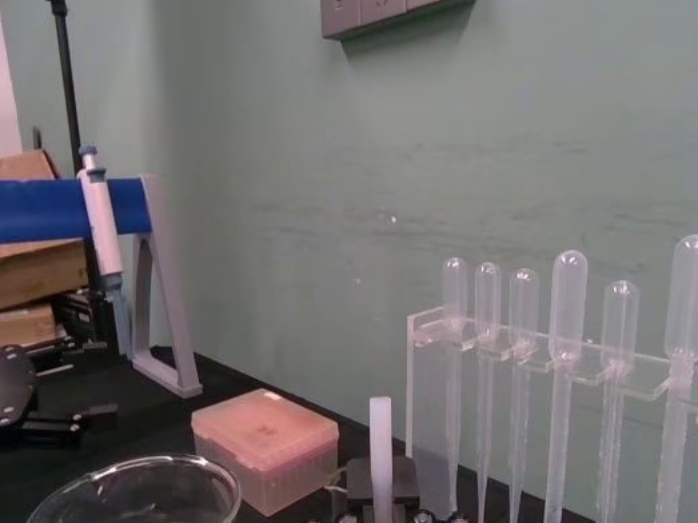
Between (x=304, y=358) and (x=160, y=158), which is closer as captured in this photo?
(x=304, y=358)

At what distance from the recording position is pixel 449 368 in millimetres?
305

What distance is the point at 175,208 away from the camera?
137.2 centimetres

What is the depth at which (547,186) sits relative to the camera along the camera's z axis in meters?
0.661

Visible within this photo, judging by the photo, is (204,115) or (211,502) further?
(204,115)

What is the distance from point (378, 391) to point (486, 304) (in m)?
0.683

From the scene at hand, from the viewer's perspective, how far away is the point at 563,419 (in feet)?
0.809

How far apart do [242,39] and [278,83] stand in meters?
0.145

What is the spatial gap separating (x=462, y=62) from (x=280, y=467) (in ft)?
1.883

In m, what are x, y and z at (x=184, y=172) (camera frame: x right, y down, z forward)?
(-0.406, -0.219, 1.309)

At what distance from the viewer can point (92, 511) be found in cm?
26.4

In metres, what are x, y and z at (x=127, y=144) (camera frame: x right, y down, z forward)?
(-0.636, -0.335, 1.519)

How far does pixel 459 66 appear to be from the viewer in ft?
2.387

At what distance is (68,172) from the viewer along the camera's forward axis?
191.0 cm

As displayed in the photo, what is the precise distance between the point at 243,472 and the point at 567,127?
0.527 m

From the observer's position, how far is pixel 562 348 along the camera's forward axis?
24.2cm

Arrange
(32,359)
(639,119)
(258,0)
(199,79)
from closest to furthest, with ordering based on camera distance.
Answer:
(32,359) → (639,119) → (258,0) → (199,79)
